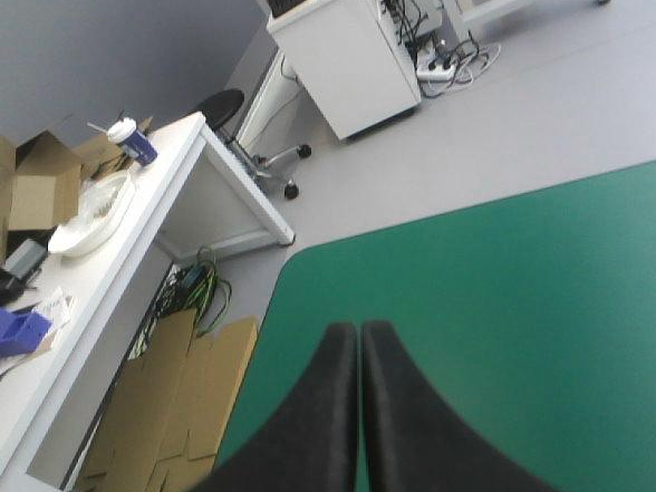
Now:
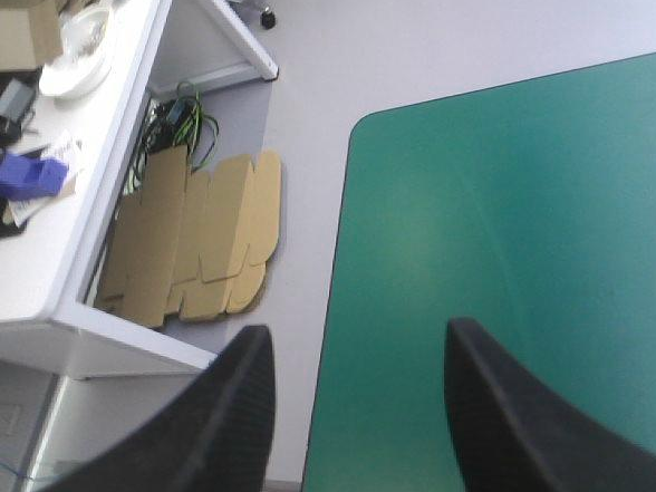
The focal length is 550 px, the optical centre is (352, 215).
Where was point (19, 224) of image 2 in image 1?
out of view
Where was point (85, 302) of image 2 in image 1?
[64, 481]
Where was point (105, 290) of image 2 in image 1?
[89, 467]
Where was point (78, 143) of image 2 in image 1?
[67, 298]
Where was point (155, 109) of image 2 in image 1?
[176, 274]
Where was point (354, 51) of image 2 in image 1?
[367, 216]
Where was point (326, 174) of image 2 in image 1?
hidden
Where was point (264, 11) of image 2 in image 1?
[288, 184]
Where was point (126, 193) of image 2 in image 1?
[131, 358]
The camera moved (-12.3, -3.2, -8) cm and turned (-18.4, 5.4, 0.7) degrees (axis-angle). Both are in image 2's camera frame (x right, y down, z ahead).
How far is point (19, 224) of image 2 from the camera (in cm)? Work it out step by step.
Same point in image 1: out of view, so can't triangulate
Depth ~ 115.8 cm
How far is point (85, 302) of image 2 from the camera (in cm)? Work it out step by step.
Same point in image 1: (64, 481)
Lens distortion: small
Corrected for the turn = (64, 481) rotated by (18.4, -5.4, -0.7) degrees = (29, 298)
Disparity in x = 29 - 85 = -56 px
Pixels from centre = 29 - 352 = -323 px
Depth = (focal length * move right - pixels from centre * move ahead) / disparity = (550 * (-12.3) - (-323) * (-8)) / (-56) = (-6765 - 2584) / (-56) = -9349 / (-56) = 166.9 cm
